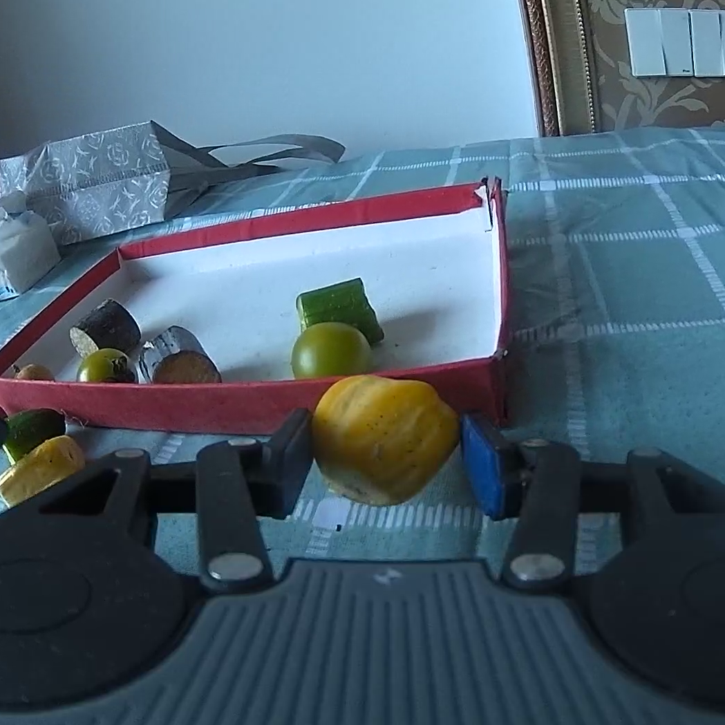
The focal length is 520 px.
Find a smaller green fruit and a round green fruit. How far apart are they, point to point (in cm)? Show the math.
Smaller green fruit: at (107, 364), depth ~ 23.1 cm
Round green fruit: at (330, 348), depth ~ 20.9 cm
Difference across the image ~ 11.8 cm
Depth difference = 23.1 - 20.9 = 2.2 cm
Total distance = sqrt(difference across the image**2 + depth difference**2) = sqrt(11.8**2 + 2.2**2) = 12.0 cm
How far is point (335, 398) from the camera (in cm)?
13.1
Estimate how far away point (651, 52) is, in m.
0.52
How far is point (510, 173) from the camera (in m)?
0.45
